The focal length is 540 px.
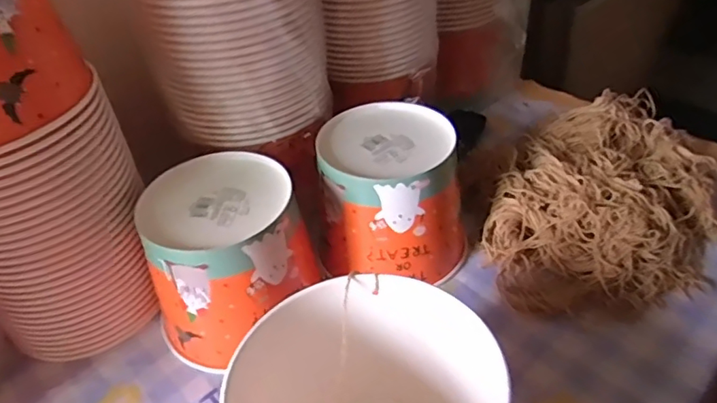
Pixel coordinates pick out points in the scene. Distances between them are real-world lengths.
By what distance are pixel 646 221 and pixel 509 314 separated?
0.157 m

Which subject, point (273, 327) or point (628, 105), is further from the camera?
point (628, 105)

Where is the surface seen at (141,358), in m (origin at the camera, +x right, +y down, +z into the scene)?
(-0.201, 0.145, 0.504)

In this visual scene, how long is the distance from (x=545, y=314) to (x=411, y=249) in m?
0.138

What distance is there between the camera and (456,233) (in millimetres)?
540

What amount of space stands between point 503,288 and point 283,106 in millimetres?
276

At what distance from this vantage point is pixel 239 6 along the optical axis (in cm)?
43.8

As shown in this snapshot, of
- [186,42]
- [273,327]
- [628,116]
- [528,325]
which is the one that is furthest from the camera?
[628,116]

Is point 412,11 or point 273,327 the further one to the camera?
point 412,11

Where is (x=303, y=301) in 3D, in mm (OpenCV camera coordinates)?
(-37, 67, 368)

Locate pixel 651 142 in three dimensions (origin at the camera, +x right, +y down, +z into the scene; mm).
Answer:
(340, -68, 632)

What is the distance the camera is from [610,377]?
1.509 feet

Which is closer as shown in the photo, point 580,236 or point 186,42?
point 186,42

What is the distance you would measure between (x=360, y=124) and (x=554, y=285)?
245mm

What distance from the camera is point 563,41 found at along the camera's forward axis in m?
1.230

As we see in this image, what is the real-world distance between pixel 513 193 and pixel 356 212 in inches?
7.05

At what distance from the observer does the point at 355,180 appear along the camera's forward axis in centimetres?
47.6

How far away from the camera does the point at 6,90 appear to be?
0.369m

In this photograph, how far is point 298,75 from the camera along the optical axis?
0.505 meters

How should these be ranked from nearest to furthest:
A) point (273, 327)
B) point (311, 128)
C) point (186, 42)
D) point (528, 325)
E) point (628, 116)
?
point (273, 327), point (186, 42), point (528, 325), point (311, 128), point (628, 116)

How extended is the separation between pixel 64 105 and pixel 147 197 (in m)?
0.105

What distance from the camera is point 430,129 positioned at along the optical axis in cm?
52.8

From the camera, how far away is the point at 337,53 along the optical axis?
23.17 inches
